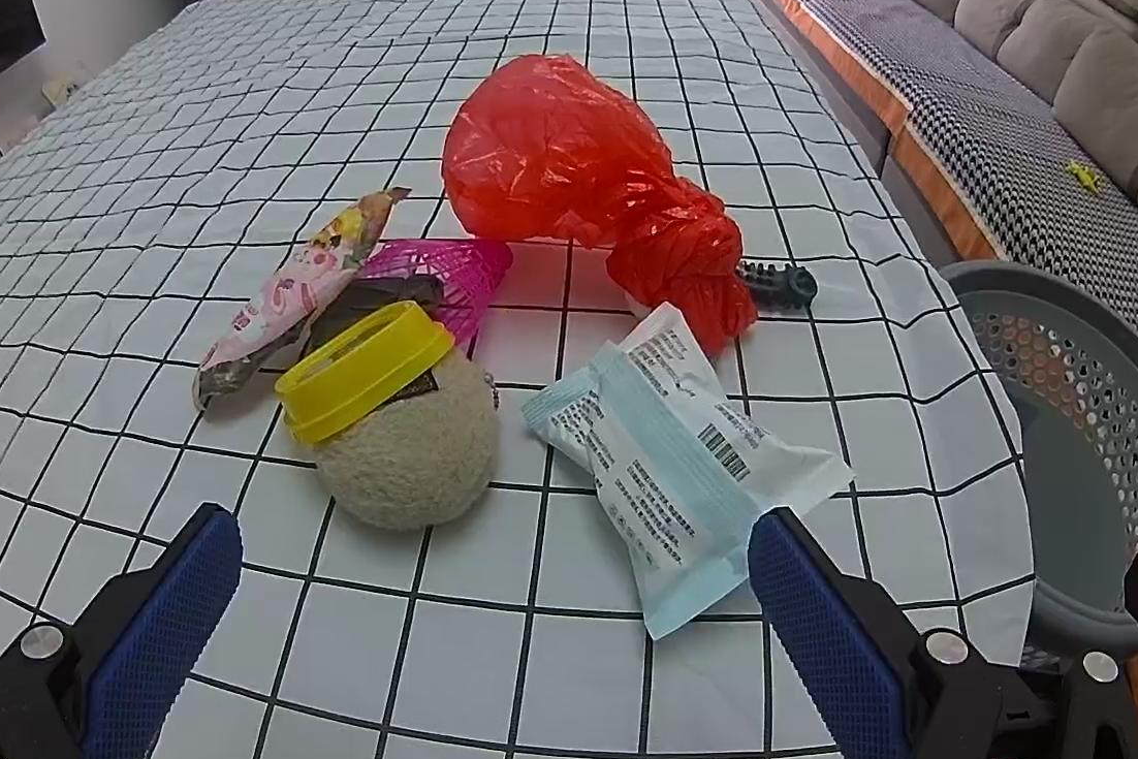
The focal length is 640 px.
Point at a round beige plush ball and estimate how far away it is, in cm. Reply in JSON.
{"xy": [412, 464], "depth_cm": 19.8}
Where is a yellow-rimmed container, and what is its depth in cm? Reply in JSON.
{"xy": [383, 352], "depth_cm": 21.2}
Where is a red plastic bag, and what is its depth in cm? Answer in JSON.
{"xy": [549, 152], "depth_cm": 24.6}
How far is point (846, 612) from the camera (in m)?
0.074
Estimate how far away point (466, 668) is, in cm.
18.0
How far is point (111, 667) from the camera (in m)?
0.062
